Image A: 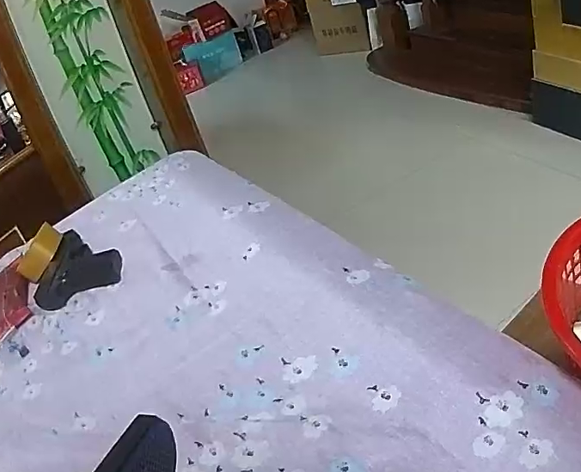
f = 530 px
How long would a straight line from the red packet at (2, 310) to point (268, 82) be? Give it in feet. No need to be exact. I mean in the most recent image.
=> 10
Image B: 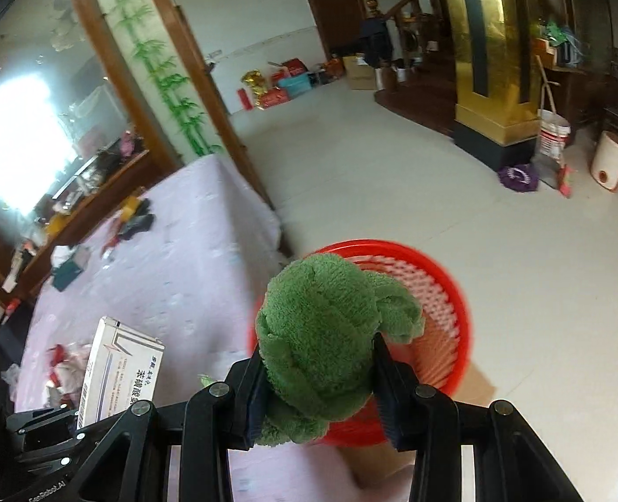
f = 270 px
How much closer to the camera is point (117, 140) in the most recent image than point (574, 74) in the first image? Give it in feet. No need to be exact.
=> 3
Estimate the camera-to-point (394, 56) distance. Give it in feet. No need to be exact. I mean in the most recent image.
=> 7
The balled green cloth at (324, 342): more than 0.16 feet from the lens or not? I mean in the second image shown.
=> yes
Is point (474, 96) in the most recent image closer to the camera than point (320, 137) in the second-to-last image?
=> yes
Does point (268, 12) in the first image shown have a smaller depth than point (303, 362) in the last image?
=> no
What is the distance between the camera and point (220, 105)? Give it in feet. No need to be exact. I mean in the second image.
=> 3
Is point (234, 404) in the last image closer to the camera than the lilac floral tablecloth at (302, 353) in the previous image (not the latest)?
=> yes
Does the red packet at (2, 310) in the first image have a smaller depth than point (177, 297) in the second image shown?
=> no
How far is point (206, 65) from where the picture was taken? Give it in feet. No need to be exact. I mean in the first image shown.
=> 13
